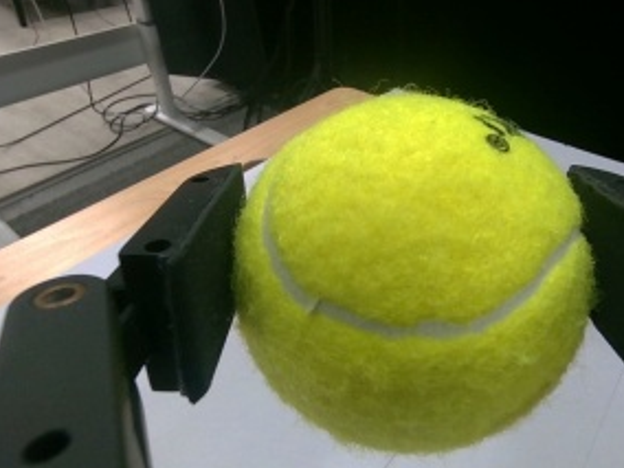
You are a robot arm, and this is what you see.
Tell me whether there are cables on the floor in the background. Yes, there are cables there.
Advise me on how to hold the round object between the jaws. Grip it gently from opposite sides.
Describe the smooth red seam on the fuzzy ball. The seam on the ball is pale grey, not red.
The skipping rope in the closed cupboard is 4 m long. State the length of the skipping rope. 4 m
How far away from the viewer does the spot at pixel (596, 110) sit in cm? 103.1cm
